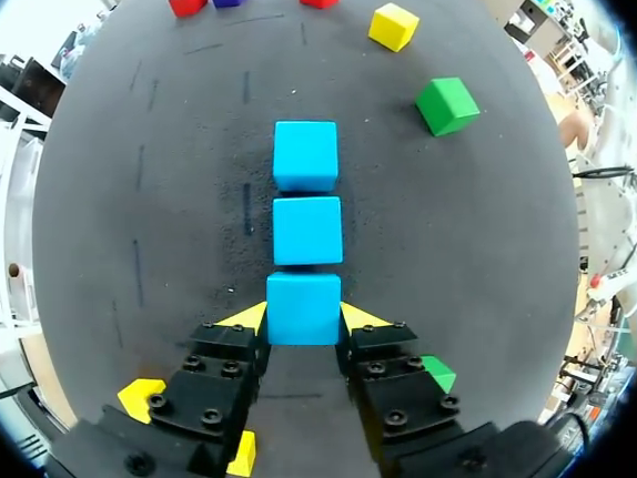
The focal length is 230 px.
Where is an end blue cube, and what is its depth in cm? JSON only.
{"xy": [303, 301], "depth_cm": 8.9}
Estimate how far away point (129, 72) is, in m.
0.152
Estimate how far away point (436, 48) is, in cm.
15.3
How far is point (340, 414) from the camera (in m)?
0.114
